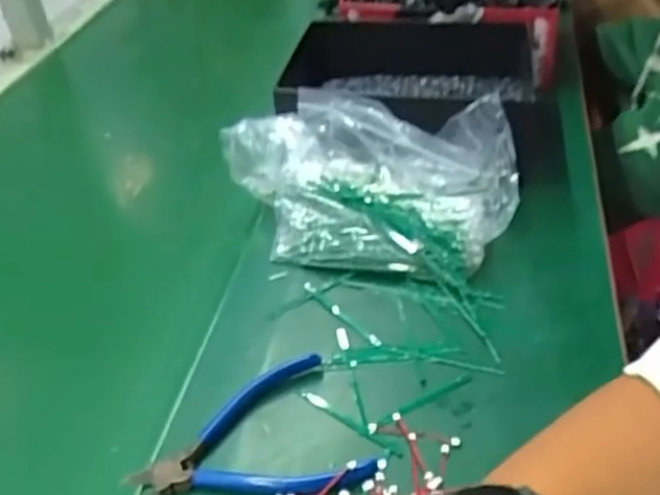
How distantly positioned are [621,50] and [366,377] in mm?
1163

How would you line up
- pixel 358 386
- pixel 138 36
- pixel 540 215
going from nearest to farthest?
pixel 358 386 < pixel 540 215 < pixel 138 36

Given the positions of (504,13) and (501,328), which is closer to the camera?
(501,328)

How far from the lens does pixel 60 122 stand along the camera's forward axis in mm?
1054

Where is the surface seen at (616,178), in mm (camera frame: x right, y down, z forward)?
(422, -102, 1092)

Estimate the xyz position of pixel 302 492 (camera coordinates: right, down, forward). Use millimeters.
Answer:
(-16, 143, 438)

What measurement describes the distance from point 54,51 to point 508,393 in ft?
2.850

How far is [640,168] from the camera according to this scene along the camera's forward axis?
43.30 inches

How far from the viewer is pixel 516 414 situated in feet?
1.563

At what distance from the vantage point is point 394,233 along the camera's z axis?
1.969ft

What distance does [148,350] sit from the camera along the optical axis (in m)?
0.838

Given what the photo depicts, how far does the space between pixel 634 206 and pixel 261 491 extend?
0.840 metres

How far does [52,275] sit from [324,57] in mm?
420

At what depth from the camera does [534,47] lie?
81.8 cm

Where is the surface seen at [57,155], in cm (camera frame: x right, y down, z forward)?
(-33.0, -11.2, 94.9)

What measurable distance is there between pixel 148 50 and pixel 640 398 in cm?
97.3

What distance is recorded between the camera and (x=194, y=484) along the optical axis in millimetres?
448

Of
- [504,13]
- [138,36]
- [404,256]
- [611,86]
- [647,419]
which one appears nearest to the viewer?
[647,419]

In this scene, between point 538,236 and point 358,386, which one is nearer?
point 358,386

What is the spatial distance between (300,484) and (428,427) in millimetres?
90

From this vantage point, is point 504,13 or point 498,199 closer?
point 498,199

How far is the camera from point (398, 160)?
0.619 meters

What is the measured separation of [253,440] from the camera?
1.571ft
